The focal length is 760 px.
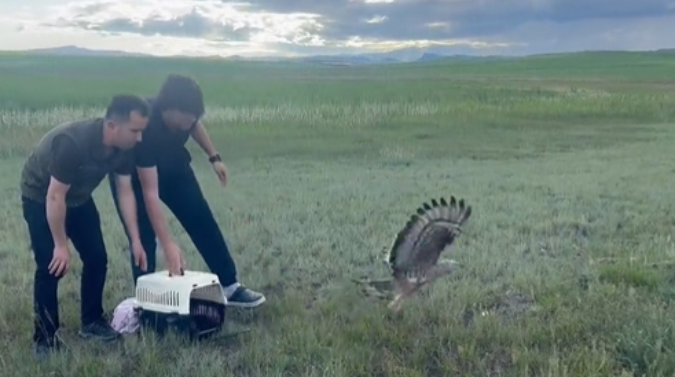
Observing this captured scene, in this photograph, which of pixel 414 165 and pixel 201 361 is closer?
pixel 201 361

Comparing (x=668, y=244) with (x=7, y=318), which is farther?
(x=668, y=244)

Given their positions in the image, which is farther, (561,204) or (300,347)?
(561,204)

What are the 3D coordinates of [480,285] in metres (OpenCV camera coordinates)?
(1.02, 0.69, 5.46)

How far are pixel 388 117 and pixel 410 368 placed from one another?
1987cm

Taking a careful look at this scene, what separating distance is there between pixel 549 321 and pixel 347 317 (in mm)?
1227

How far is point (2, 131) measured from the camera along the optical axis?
1734 cm

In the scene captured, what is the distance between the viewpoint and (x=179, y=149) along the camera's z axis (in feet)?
15.9

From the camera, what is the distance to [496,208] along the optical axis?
871cm

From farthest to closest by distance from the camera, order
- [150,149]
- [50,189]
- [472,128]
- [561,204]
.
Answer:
1. [472,128]
2. [561,204]
3. [150,149]
4. [50,189]

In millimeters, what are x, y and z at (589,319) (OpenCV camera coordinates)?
(1499, 783, 4580)

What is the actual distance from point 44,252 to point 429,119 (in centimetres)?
1973

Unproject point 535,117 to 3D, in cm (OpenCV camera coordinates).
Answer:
(643, -229, 2510)

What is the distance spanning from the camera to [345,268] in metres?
6.06

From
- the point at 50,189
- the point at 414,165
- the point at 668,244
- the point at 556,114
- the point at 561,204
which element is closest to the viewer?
the point at 50,189

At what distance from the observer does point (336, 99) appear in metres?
29.4

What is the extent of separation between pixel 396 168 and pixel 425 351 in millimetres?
9269

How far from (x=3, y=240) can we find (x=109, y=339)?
349cm

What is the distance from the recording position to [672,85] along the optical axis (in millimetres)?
51785

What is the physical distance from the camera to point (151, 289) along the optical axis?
4.31m

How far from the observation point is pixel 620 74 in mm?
71744

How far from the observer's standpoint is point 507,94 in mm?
35430

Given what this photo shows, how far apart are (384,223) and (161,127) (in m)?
3.57
